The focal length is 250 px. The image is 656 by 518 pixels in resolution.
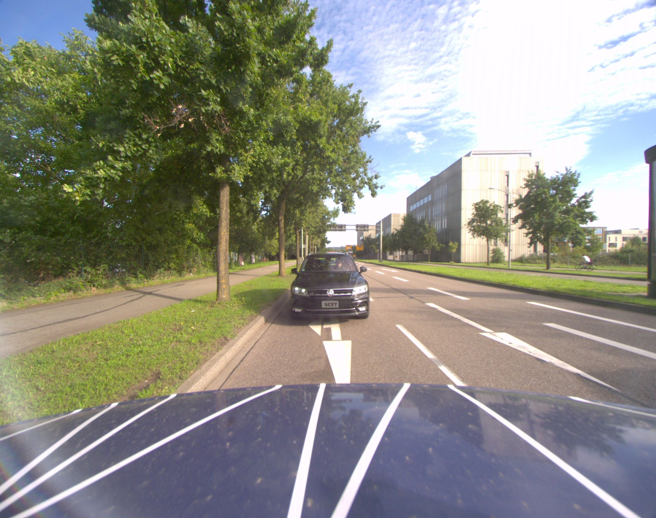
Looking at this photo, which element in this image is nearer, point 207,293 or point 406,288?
point 207,293

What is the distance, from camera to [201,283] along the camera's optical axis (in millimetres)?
12961

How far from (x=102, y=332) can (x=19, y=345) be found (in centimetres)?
108

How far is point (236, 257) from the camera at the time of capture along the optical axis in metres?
28.5

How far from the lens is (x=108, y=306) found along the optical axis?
7.27m

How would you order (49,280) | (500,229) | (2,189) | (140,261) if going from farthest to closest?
1. (500,229)
2. (140,261)
3. (2,189)
4. (49,280)

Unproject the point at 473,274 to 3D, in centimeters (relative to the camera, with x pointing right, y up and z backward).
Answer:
(950, -103, -1652)

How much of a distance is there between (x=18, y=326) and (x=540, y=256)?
225 feet

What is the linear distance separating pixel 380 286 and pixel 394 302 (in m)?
4.34

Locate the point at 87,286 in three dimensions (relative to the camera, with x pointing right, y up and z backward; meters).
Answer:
(-8.10, -0.93, -8.22)

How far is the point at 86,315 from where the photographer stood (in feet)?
20.4

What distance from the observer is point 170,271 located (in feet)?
41.8

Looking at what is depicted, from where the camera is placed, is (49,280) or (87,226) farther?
(87,226)

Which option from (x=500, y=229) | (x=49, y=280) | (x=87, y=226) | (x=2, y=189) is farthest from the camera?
(x=500, y=229)

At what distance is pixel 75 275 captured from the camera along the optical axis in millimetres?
8009

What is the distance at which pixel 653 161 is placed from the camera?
720 centimetres

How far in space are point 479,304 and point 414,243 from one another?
58.0 metres

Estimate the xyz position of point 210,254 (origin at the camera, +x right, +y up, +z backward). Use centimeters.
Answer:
(-978, 38, -2048)

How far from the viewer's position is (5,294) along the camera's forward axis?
609cm

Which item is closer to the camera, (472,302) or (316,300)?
(316,300)

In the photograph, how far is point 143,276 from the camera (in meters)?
10.7

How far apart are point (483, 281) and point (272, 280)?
11.6m

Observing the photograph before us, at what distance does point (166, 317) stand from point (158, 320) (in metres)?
0.30
